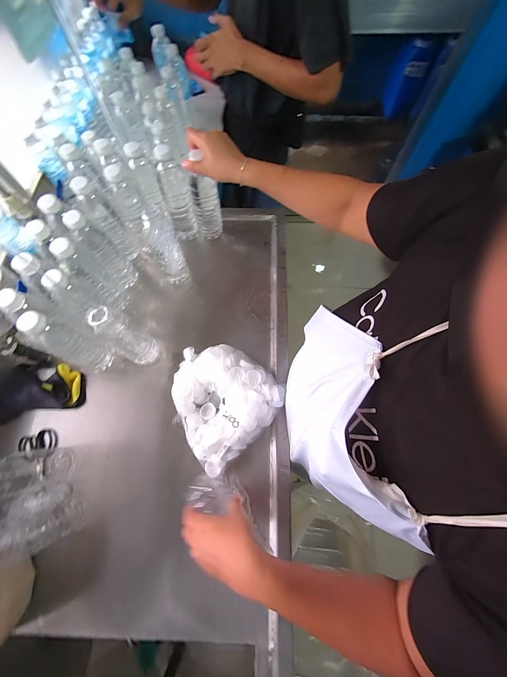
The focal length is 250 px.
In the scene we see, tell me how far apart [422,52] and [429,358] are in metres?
2.46

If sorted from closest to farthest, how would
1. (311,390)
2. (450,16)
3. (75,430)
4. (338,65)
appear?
(311,390) < (75,430) < (338,65) < (450,16)

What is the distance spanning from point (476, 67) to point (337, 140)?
1.13 m

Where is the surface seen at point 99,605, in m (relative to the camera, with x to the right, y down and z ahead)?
(-0.254, 0.440, 0.414)

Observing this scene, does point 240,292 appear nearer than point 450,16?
Yes

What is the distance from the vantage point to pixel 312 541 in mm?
1001

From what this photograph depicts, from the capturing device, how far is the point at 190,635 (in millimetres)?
404

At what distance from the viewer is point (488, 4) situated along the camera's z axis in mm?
895

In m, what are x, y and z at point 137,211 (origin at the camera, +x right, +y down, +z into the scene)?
(-0.252, -0.276, 0.544)

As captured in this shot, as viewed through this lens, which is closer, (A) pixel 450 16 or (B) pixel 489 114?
(A) pixel 450 16

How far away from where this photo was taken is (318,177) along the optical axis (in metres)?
0.44

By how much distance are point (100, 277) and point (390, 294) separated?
523 millimetres

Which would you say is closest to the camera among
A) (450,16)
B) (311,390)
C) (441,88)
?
(311,390)

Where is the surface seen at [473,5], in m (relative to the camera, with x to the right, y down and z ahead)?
(0.795, -1.203, 0.907)

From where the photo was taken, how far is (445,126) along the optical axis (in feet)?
4.18

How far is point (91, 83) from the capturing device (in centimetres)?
73.6

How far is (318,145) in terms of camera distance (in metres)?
2.01

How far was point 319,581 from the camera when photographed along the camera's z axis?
0.30m

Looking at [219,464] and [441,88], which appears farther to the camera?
[441,88]

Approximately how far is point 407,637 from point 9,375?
745mm

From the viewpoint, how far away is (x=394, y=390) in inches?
8.85

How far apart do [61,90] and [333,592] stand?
1.17 meters

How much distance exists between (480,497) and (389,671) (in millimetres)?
268
